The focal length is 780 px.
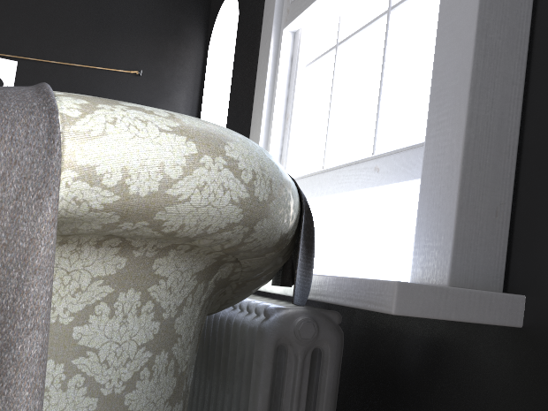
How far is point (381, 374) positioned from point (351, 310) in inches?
12.3

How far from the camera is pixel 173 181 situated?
1.12m

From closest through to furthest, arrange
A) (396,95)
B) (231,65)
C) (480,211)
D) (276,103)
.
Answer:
(480,211)
(396,95)
(276,103)
(231,65)

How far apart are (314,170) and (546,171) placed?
53.7 inches

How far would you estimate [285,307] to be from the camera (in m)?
2.07

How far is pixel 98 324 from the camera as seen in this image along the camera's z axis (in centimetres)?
126

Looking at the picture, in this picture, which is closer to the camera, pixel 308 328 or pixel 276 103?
pixel 308 328

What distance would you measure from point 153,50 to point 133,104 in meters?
4.39

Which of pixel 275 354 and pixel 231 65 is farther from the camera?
pixel 231 65

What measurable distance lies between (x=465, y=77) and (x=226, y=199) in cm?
74

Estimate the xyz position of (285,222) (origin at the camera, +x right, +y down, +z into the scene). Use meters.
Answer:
(0.02, 0.03, 1.40)

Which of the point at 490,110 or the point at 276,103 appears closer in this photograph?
the point at 490,110

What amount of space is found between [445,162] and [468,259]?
224 millimetres

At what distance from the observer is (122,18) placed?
5369 mm

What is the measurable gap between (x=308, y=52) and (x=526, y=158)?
1.63 metres

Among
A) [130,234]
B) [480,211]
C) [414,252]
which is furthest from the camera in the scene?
[414,252]

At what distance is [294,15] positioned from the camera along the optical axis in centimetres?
313

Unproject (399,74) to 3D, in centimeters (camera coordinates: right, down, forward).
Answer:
(36, -38, 229)

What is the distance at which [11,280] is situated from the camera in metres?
0.98

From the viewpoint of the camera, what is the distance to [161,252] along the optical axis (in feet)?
4.28

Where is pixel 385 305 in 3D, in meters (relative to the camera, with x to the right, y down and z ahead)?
(0.22, 0.20, 1.55)

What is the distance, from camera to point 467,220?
1.65 m

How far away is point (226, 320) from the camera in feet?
7.80
